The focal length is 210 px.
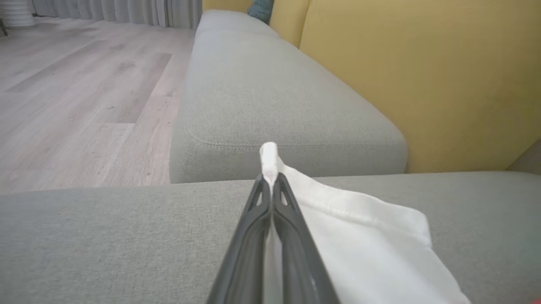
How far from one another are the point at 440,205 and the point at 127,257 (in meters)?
0.365

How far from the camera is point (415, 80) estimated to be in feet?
1.777

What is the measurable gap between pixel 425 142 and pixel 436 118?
66mm

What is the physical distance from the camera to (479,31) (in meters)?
0.404

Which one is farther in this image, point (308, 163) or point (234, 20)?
point (234, 20)

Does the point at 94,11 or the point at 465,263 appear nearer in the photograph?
the point at 465,263

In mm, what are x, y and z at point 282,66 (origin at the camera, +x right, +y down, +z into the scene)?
(39, -323, 700)

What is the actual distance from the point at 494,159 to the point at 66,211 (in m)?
0.820

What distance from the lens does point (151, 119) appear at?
3.290 feet

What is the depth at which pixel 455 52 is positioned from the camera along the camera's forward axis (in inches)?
17.64

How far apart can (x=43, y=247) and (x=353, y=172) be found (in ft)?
1.598

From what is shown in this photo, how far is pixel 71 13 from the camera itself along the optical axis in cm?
248.8

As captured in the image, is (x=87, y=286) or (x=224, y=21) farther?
(x=224, y=21)

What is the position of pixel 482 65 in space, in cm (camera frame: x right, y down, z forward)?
(43.7, -19.7, 40.1)

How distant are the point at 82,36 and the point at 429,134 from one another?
9.528 ft

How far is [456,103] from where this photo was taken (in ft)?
1.484

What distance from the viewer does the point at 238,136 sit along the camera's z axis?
392 mm

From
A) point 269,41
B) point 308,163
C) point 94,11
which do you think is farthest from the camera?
point 94,11

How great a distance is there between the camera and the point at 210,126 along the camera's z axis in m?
0.398

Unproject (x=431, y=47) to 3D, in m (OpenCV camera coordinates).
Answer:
(0.404, -0.287, 0.502)

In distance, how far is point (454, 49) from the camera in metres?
0.450

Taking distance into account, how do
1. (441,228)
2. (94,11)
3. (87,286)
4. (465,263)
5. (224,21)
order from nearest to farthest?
(87,286) → (465,263) → (441,228) → (224,21) → (94,11)

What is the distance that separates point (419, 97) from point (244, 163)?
1.613 feet
